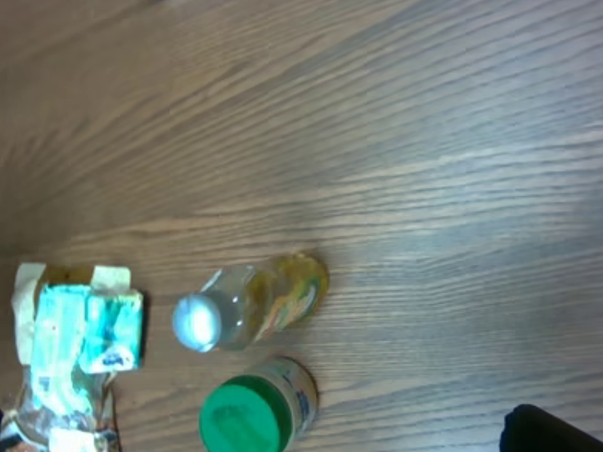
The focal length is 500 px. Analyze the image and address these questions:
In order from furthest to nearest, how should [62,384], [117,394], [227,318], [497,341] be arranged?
[117,394] → [62,384] → [497,341] → [227,318]

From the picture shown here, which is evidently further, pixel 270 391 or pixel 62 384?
pixel 62 384

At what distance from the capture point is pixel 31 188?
534 millimetres

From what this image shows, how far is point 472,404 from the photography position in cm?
37.2

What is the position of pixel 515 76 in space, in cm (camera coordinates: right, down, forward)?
(14.9, -10.4, 36.3)

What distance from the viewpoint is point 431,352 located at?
1.255 ft

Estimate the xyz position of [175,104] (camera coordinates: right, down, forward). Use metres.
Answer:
(-0.119, -0.114, 0.464)

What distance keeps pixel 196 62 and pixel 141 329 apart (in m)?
0.255

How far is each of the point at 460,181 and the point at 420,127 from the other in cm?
5.0

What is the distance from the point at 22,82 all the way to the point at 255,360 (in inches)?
15.76

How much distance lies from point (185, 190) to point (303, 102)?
0.135 meters

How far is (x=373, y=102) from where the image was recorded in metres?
0.398

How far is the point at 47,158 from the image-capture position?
52.4 centimetres

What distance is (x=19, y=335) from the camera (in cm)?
50.6

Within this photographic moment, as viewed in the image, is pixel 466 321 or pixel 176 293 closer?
pixel 466 321

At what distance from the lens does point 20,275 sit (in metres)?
0.531

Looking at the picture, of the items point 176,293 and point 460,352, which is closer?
point 460,352

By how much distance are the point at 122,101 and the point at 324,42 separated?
211 mm

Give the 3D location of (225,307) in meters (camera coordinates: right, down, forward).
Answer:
(-0.042, 0.045, 0.272)

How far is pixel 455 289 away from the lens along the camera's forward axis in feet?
1.235

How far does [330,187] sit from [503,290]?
150 millimetres

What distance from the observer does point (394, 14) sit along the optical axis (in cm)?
39.2

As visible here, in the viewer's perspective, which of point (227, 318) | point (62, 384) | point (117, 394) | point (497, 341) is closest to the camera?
point (227, 318)
